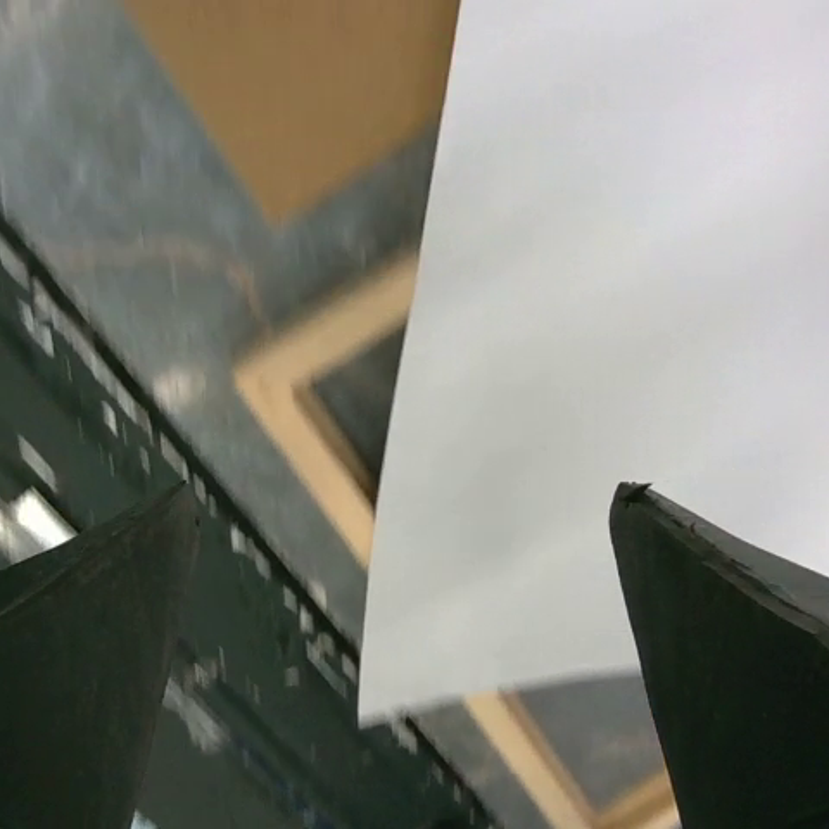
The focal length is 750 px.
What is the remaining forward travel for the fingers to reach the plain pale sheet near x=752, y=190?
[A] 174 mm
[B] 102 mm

A

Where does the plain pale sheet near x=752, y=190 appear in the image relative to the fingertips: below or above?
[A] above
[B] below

A

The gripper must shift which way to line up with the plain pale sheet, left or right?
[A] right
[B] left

A

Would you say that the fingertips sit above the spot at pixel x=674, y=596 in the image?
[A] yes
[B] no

A

